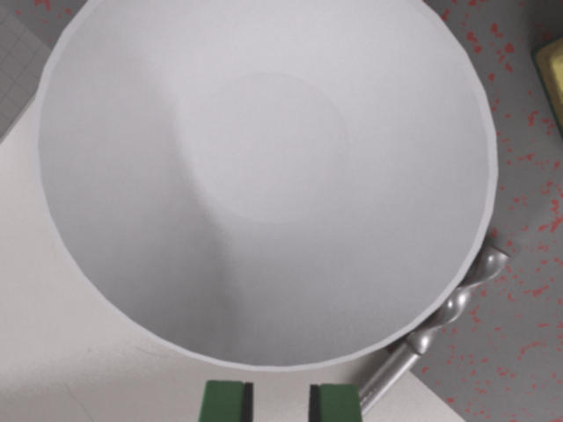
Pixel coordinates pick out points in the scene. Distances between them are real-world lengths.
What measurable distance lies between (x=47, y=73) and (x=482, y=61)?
174 mm

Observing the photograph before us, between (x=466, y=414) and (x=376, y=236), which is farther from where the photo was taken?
(x=466, y=414)

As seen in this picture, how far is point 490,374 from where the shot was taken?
29.6cm

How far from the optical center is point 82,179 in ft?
0.733

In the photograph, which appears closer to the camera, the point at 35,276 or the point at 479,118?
the point at 479,118

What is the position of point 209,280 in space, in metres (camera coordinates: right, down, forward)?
(-0.035, 0.035, 0.258)

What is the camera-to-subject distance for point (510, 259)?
0.863ft

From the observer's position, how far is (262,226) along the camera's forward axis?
26.2cm

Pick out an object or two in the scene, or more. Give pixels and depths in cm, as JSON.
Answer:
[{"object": "bowl", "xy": [265, 171], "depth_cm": 24.9}]

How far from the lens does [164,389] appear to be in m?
0.325

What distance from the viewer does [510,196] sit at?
24.8cm

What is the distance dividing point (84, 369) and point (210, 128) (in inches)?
7.19

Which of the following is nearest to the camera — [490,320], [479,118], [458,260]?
[479,118]

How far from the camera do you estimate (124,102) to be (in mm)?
223

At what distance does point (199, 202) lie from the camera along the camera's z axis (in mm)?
258

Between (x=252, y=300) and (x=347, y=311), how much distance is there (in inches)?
1.87

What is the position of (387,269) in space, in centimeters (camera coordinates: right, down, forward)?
(4.9, 2.7, 23.9)

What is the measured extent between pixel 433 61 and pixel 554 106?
7.0 centimetres
